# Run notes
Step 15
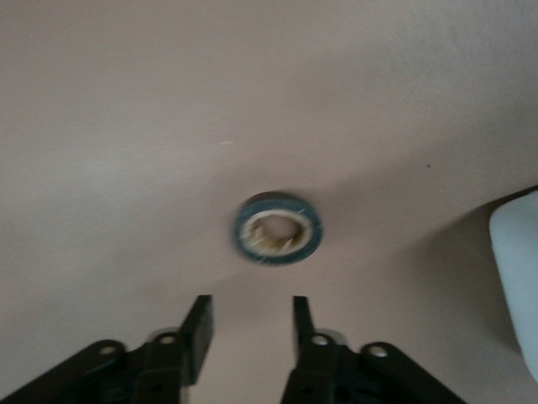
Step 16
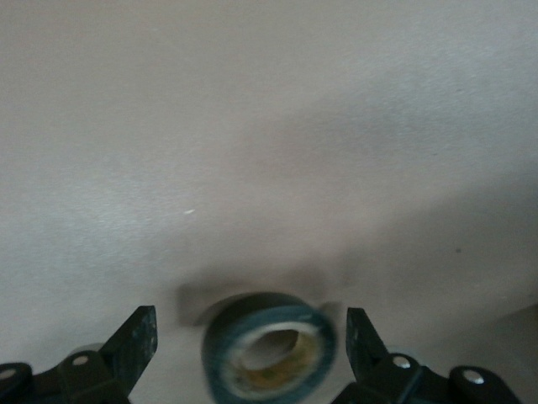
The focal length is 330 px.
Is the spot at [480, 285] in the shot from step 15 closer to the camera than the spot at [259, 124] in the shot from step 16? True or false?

False.

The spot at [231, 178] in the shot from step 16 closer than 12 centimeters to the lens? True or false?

False.

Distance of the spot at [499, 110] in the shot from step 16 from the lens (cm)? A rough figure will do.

15 centimeters.

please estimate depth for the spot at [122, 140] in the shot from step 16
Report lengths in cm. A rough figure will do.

15 centimeters.

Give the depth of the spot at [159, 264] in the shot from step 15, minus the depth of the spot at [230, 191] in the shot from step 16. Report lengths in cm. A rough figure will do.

8 centimeters.

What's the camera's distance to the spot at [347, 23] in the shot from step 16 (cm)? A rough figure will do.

14 centimeters.

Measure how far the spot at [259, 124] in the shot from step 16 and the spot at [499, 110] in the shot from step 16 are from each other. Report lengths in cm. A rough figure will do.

11 centimeters.

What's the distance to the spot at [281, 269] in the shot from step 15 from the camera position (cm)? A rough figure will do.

23 centimeters.

